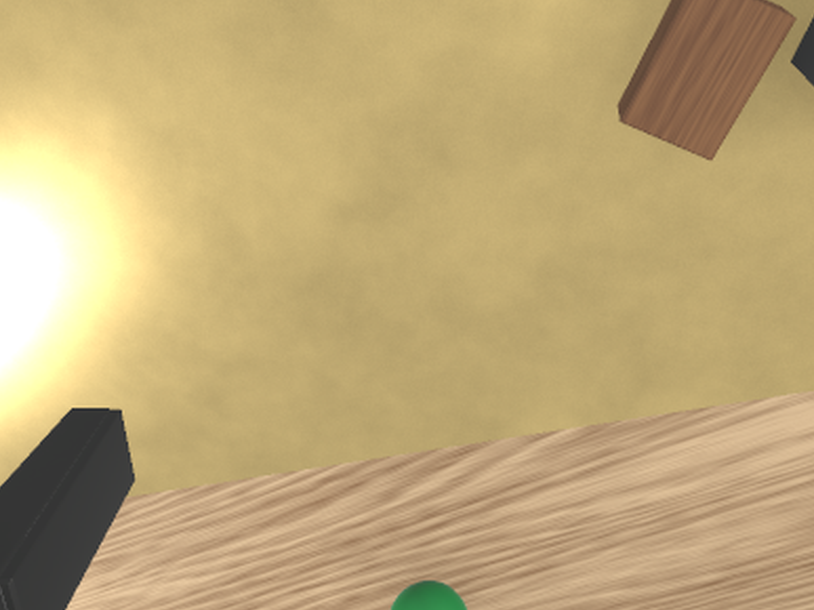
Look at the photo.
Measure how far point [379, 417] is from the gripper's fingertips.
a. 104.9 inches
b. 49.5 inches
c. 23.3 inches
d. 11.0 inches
d. 11.0 inches
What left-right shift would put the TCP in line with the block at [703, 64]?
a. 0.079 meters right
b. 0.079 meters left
a. 0.079 meters right
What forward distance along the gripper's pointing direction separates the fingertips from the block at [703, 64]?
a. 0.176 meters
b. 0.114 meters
a. 0.176 meters
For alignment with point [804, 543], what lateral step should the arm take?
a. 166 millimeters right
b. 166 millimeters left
a. 166 millimeters right
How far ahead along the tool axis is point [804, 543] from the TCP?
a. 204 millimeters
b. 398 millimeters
a. 204 millimeters
